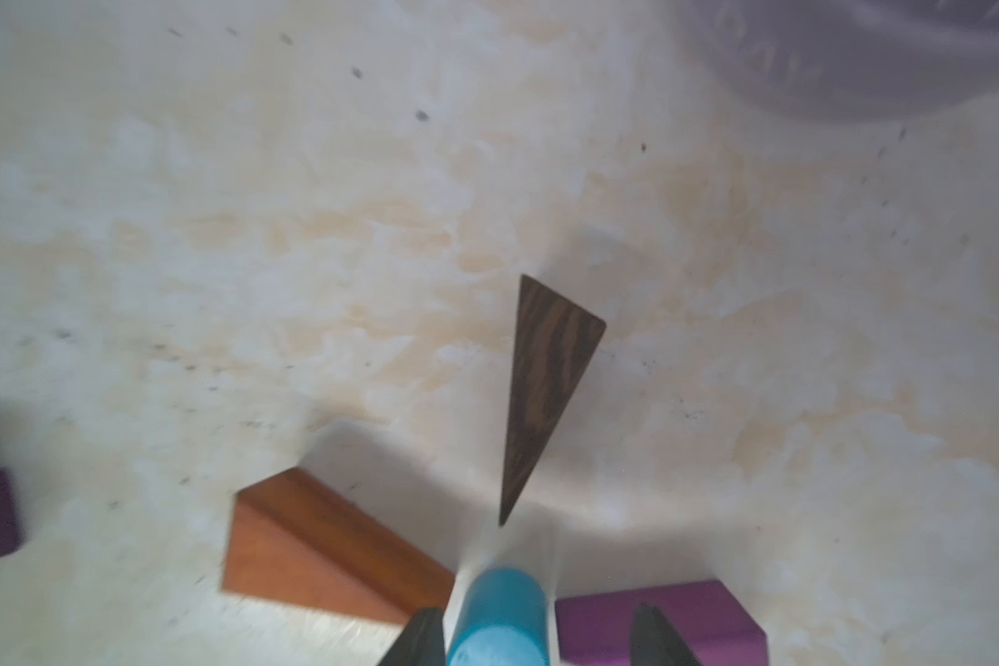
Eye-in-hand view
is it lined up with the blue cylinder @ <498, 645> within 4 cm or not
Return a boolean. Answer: True
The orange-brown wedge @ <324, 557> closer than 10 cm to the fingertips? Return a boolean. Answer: True
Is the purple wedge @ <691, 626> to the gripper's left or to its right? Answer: Right
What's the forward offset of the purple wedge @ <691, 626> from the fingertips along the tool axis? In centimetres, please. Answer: ~1.8 cm
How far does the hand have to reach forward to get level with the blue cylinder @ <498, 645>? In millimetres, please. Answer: ~5 mm
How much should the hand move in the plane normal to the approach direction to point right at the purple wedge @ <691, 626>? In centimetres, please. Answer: 4.5 cm to the right, 2.9 cm down
